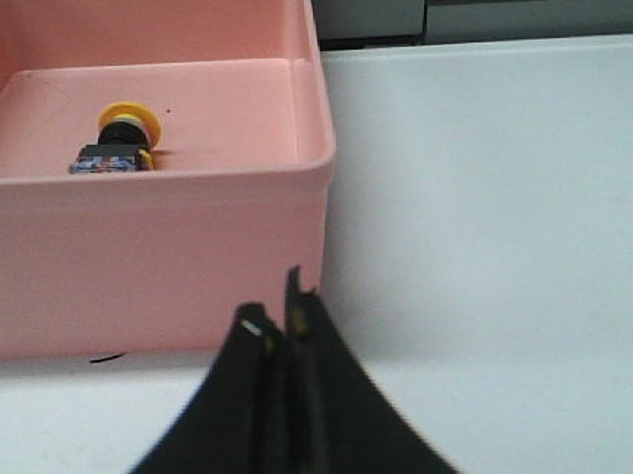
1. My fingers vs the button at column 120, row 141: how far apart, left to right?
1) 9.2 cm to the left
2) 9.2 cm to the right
1) 9.2 cm to the left
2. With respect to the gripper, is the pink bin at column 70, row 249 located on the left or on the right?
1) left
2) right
1) left
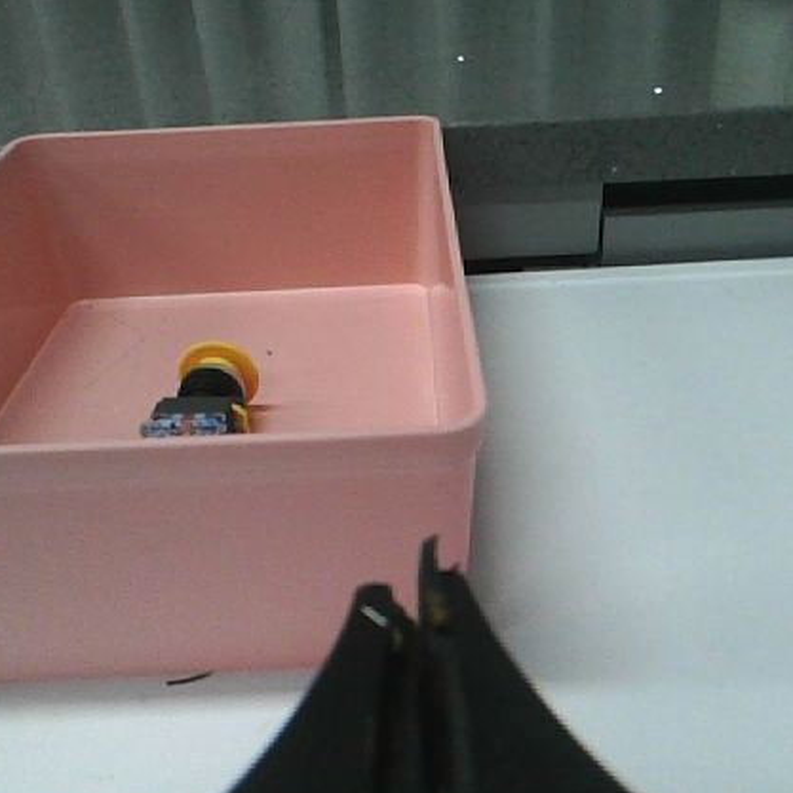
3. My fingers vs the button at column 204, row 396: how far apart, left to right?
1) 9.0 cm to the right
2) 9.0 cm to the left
2) 9.0 cm to the left
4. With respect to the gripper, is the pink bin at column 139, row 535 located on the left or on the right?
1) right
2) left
2) left
